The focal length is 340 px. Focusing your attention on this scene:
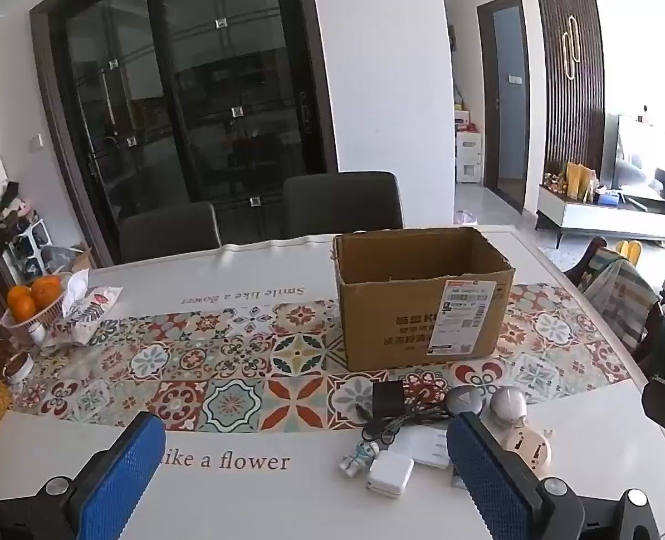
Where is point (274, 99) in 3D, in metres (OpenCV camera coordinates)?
(-0.270, -0.869, 1.559)

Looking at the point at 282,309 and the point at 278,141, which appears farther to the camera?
the point at 278,141

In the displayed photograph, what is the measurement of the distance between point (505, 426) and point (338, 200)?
82.6 centimetres

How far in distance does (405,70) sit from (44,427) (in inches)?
70.58

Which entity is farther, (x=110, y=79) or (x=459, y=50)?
(x=459, y=50)

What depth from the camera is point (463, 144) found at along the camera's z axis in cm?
351.4

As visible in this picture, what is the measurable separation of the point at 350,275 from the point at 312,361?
0.153 meters

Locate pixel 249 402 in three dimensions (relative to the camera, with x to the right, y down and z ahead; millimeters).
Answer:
(-117, 186, 450)

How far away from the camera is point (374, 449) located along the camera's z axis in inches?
13.72

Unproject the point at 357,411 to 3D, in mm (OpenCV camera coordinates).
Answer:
(35, 182, 417)

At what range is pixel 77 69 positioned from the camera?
4.373ft

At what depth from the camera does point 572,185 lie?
6.893 feet

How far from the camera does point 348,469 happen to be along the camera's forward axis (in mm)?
337

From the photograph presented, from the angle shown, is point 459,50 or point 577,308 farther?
point 459,50

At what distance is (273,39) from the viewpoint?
139.7 cm

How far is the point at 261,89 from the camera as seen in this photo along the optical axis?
152.9 centimetres

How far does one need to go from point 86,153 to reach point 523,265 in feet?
7.273

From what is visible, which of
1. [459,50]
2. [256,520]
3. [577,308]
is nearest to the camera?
[256,520]

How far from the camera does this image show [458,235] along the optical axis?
1.741 ft

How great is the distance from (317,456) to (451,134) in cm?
162.2

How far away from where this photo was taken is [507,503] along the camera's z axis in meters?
0.062

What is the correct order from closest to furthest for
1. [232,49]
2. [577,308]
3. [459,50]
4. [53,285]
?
1. [577,308]
2. [53,285]
3. [232,49]
4. [459,50]

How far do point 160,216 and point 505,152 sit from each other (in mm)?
3669
